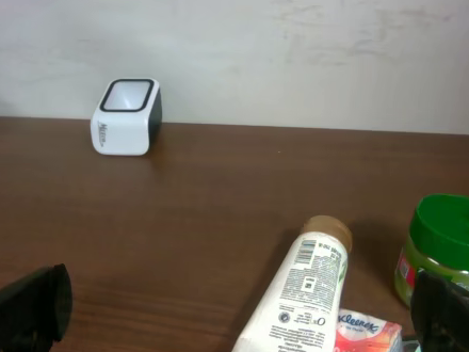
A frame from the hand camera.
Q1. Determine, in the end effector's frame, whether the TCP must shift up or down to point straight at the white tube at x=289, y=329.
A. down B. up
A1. A.

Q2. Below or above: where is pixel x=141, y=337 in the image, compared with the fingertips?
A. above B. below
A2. B.

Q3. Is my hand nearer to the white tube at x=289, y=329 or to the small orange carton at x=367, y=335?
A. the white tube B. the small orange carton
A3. A.

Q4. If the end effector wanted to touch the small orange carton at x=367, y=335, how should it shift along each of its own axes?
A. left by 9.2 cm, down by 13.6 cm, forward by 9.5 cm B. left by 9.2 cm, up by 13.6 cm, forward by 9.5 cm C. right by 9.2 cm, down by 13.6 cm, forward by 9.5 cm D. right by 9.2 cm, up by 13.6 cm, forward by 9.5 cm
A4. C.

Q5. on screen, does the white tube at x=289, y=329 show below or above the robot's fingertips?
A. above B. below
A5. B.

